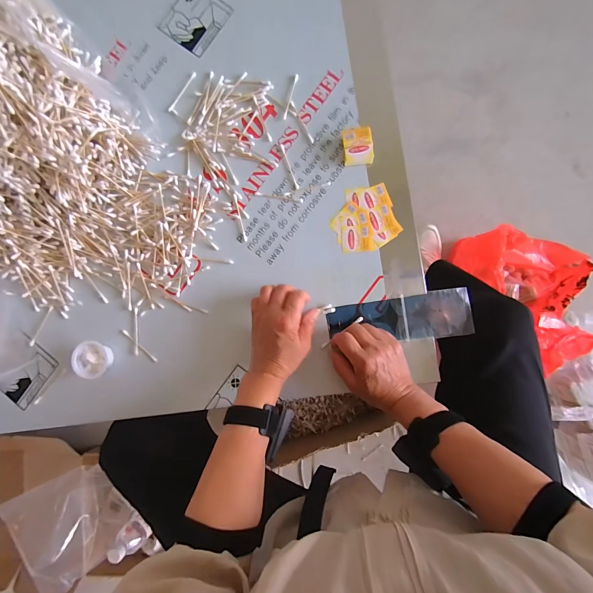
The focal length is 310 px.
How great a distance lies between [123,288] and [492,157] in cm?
97.4

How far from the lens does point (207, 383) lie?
1.533 feet

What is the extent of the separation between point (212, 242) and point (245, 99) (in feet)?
0.74

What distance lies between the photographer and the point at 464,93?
2.839 ft

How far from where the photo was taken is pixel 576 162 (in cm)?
85.8

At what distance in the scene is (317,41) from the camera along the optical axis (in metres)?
0.48

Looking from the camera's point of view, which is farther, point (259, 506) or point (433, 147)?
point (433, 147)

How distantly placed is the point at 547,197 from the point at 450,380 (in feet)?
2.58

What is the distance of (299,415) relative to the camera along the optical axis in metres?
0.84

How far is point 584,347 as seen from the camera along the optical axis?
0.66 m

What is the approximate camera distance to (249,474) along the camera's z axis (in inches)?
13.25

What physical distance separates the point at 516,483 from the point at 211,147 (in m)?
0.55

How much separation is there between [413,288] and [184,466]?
0.42 metres

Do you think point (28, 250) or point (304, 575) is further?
point (28, 250)

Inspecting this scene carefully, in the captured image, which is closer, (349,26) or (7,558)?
(349,26)

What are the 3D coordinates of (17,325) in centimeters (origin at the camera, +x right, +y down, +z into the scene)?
(-43.4, 4.6, 48.8)

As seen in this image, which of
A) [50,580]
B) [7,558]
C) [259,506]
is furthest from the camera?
[7,558]

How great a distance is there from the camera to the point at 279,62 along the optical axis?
0.48m

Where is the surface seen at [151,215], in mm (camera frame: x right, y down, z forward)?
(-222, -124, 479)

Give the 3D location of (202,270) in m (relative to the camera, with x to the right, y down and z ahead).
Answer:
(-0.143, -0.039, 0.476)

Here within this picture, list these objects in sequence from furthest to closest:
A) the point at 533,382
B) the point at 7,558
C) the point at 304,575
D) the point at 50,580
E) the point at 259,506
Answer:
1. the point at 7,558
2. the point at 50,580
3. the point at 533,382
4. the point at 259,506
5. the point at 304,575

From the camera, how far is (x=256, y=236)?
475 millimetres

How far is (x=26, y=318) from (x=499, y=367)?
2.255 ft
